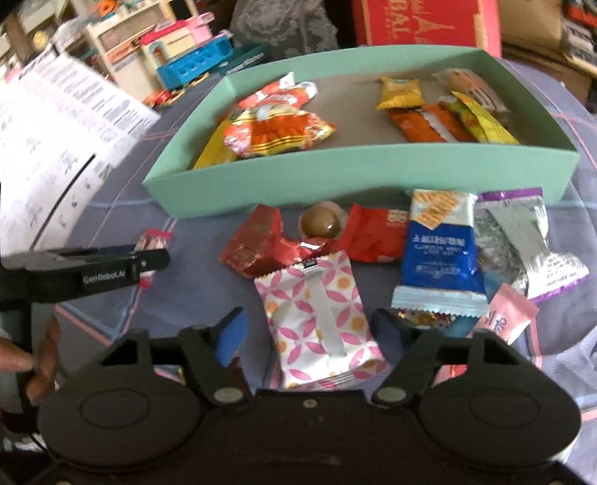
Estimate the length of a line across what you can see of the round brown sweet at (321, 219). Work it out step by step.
Real size ≈ 3.7 cm
Edges: (298, 219), (346, 220)
Size in pixels = √((346 − 298)² + (220 − 219)²) = 48 px
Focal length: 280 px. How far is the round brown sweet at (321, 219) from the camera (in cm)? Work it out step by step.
Distance = focal length × real size / size in pixels = 280 × 3.7 / 48 = 21.6 cm
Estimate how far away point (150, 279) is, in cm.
23.2
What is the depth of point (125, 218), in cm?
30.5
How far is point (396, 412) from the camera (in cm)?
4.9
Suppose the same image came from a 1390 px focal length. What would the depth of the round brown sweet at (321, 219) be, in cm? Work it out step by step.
Distance = focal length × real size / size in pixels = 1390 × 3.7 / 48 = 107.1 cm
